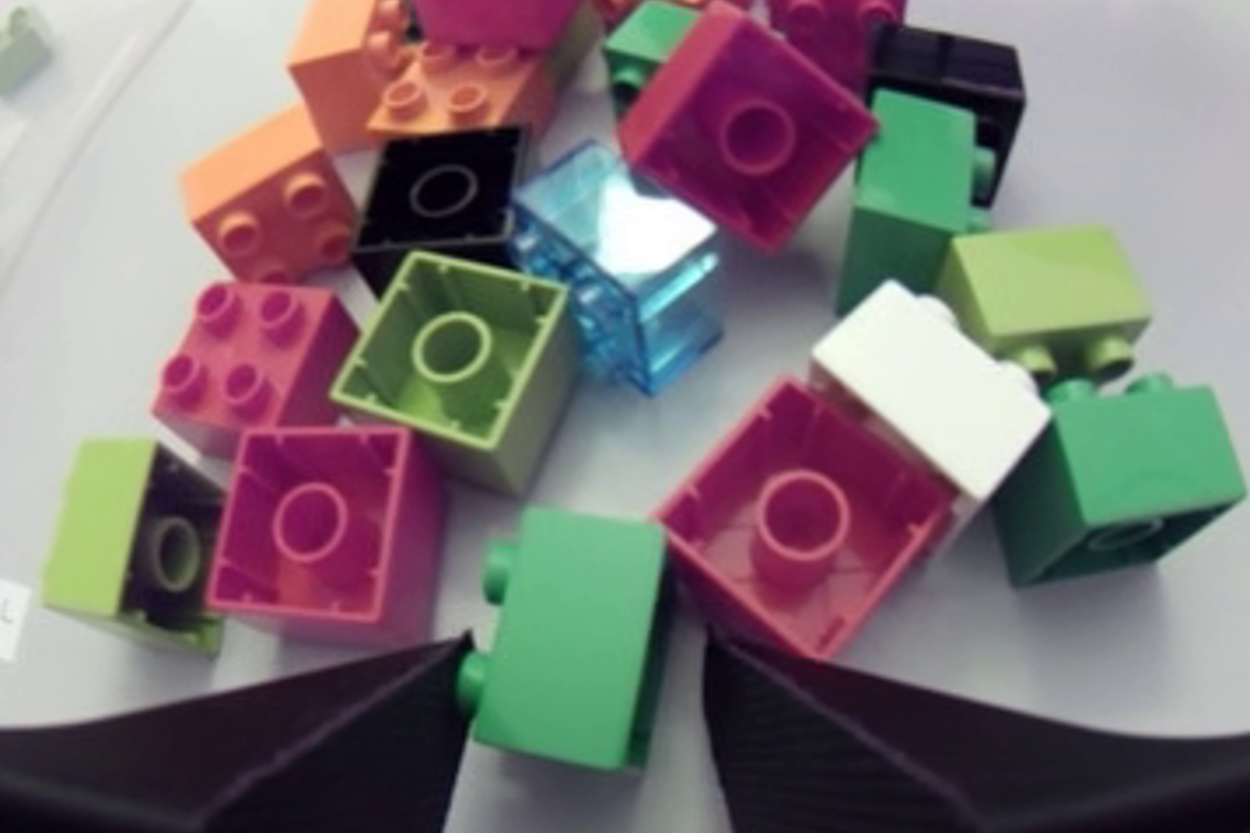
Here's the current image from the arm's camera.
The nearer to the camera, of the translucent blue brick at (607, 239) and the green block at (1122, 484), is the green block.
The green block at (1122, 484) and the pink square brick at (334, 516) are twelve centimetres apart.
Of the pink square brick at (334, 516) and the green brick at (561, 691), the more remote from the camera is the pink square brick.
